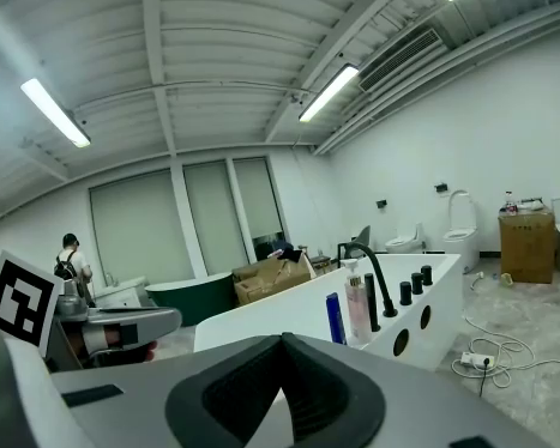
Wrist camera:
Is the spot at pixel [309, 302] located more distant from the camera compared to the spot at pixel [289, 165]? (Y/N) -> N
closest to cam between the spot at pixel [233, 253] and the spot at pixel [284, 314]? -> the spot at pixel [284, 314]
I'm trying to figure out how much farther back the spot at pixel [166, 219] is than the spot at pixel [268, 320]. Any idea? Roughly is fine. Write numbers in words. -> one hundred ninety-six centimetres
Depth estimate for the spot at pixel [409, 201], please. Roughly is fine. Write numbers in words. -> two hundred fifty-nine centimetres
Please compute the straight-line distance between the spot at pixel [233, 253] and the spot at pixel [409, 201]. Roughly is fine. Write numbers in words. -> three hundred twelve centimetres
